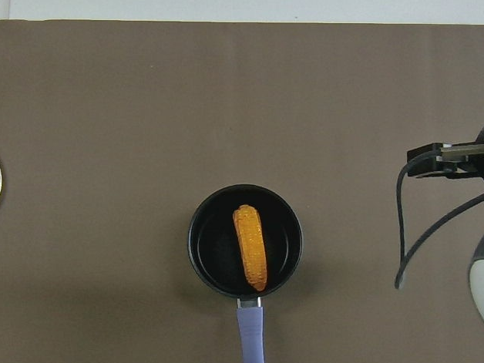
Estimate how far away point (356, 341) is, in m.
0.859
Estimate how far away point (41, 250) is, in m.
0.876
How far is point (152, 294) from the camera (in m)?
0.861
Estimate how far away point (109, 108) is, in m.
0.903
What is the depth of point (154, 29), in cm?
93.0
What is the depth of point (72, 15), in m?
0.926
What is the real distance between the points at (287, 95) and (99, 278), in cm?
44.6
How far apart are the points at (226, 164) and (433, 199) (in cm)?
35.6
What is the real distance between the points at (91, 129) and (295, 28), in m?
0.399
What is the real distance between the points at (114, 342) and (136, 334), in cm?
3.8
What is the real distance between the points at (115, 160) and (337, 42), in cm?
43.9
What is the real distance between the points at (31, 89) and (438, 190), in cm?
71.2
